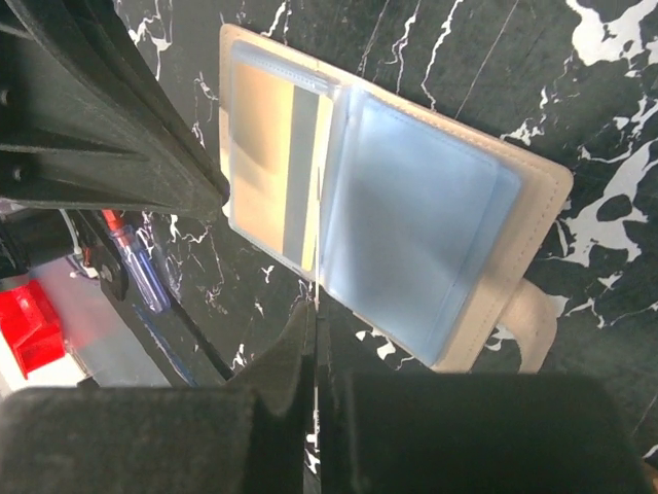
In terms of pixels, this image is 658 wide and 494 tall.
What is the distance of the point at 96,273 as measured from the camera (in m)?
0.505

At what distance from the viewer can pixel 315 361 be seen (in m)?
0.091

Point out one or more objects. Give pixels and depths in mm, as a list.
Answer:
- sleeve (273, 154): 200 mm

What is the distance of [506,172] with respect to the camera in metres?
0.135

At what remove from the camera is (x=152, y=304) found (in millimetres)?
384

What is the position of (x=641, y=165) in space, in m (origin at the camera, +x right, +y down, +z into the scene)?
(0.082, -0.021, 0.117)

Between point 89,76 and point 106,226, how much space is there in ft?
1.031

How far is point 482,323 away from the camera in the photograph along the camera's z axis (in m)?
0.167

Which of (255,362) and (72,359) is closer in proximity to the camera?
(255,362)

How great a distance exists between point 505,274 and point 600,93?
6.1 cm

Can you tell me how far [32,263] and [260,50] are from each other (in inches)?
14.99

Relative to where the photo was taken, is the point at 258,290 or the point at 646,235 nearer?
the point at 646,235

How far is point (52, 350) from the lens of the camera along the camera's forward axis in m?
0.842

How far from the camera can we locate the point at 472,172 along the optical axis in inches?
5.58

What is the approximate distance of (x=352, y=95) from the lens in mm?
162

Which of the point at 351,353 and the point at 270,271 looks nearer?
the point at 351,353

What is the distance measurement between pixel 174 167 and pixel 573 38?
0.134 m

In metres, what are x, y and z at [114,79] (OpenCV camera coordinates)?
(-0.072, -0.056, 0.147)
